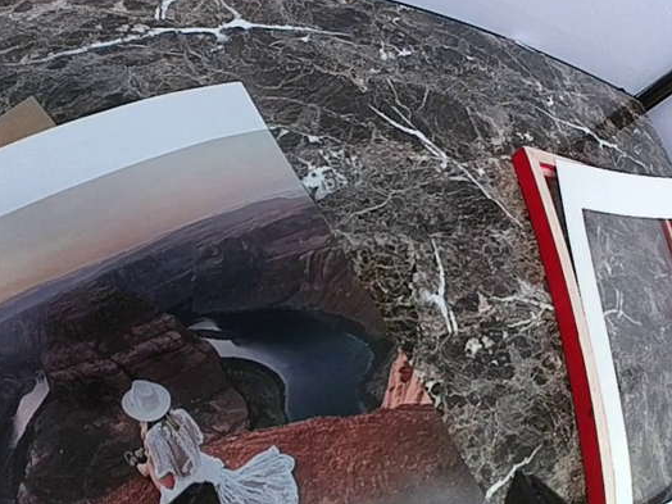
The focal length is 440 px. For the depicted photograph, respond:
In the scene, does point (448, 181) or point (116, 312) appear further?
point (448, 181)

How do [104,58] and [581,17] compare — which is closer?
[104,58]

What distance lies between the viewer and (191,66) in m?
0.297

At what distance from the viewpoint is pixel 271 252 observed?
0.850ft

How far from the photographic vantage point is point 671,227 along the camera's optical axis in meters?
0.503

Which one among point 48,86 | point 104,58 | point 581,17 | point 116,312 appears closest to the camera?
point 116,312

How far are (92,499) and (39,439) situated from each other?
0.132 ft

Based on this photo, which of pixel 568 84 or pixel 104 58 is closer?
pixel 104 58

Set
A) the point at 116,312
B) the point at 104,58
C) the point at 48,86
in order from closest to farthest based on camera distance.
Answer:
the point at 116,312 → the point at 48,86 → the point at 104,58

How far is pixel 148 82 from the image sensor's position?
27.8 centimetres

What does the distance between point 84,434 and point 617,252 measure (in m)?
0.509

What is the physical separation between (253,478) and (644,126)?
0.799m

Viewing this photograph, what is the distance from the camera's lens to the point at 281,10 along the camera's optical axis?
1.175 feet

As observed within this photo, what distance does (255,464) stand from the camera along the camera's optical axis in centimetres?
20.9

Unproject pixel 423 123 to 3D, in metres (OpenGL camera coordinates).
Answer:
(0.075, 0.111, -0.365)

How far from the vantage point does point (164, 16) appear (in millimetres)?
307

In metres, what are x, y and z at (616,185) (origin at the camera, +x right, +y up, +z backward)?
(0.340, 0.085, -0.458)

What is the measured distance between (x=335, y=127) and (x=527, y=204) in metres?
0.191

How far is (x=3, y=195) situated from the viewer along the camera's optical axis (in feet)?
0.684

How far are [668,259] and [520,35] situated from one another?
1.228 ft

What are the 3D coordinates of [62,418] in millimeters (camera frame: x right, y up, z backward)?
(-138, -81, -181)

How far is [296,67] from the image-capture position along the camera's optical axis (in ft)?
1.101

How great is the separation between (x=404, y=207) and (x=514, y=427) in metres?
0.182
